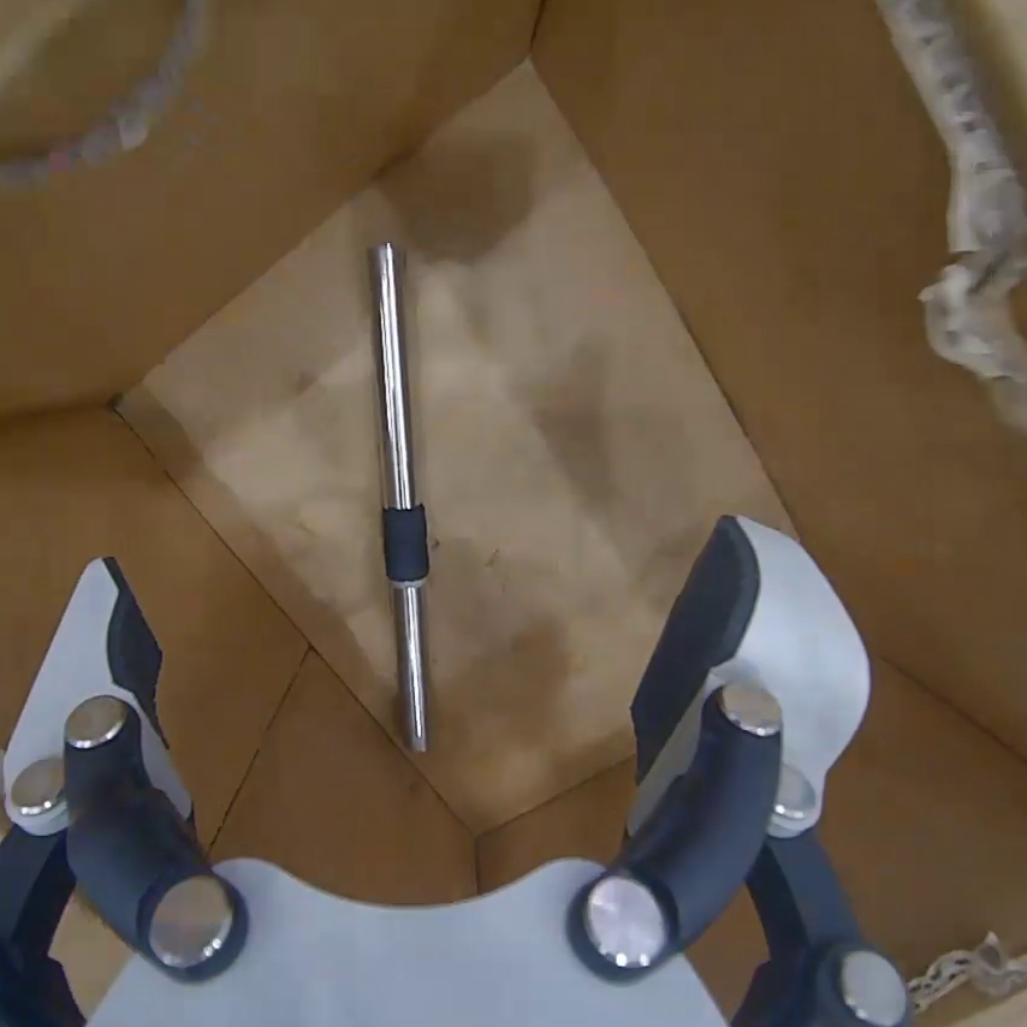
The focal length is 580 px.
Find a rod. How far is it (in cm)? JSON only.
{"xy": [393, 381], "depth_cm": 23.9}
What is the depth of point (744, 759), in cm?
7.2
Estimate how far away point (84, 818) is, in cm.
7.3
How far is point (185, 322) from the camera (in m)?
0.23
